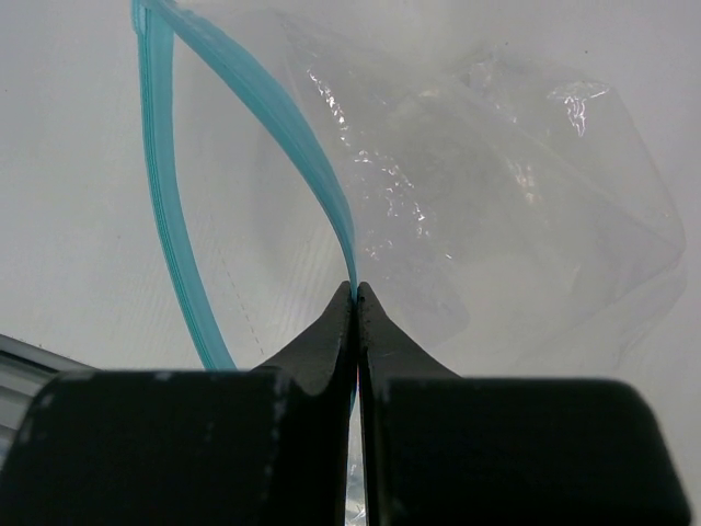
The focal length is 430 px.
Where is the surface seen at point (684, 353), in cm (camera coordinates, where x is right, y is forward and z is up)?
(26.2, 31.5, -8.6)

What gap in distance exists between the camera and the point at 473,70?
0.308 metres

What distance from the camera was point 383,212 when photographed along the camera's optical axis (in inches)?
13.51

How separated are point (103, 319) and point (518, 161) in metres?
0.333

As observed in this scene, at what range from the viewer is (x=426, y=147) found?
0.331 m

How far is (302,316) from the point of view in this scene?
1.051 feet

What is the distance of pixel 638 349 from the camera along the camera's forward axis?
1.035ft

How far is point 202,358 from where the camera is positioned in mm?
321

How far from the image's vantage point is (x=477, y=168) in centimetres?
32.8

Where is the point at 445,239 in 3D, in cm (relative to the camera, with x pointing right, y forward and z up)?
(7.9, 34.0, 0.5)

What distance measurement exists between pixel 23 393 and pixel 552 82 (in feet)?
1.528

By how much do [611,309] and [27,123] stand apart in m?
0.462

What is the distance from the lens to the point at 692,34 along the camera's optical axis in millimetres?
310

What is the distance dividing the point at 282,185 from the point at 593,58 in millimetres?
248

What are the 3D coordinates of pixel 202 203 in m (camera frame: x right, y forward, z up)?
(-0.109, 0.319, 0.031)

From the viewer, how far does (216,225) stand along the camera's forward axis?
319 mm

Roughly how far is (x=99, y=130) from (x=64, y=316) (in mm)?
143

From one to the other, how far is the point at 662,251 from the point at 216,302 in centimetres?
34.1
